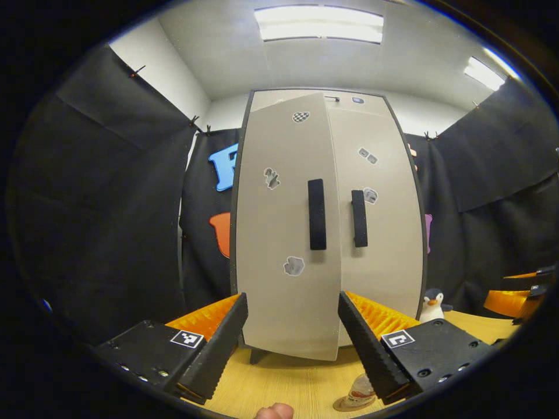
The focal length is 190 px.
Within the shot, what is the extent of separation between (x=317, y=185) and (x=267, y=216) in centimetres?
13.3

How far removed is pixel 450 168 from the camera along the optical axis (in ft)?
2.634

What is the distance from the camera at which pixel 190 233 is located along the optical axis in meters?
0.997

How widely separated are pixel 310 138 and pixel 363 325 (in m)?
0.428

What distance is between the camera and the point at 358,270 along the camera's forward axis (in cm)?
35.9

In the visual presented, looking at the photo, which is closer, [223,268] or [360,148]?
[360,148]

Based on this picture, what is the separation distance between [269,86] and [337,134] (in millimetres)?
2215

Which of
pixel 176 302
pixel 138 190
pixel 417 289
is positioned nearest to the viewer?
pixel 417 289

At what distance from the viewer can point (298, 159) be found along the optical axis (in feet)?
1.355

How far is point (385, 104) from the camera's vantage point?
1.582ft

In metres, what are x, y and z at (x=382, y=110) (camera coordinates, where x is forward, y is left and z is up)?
(0.482, -0.345, 0.394)

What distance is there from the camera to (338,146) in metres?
0.425

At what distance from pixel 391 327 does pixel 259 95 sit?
74.8cm

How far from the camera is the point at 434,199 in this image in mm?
860

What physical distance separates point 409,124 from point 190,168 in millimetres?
2283

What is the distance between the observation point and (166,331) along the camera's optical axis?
64mm

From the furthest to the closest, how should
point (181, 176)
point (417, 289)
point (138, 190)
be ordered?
point (181, 176) → point (138, 190) → point (417, 289)

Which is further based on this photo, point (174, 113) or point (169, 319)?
point (174, 113)

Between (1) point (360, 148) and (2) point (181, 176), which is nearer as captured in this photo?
(1) point (360, 148)

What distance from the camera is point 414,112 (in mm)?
1615

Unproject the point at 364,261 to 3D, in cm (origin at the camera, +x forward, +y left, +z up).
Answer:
(36.3, -18.4, -12.8)

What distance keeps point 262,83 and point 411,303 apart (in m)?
2.686

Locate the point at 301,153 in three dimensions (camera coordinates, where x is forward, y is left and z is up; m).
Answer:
(0.414, -0.049, 0.149)
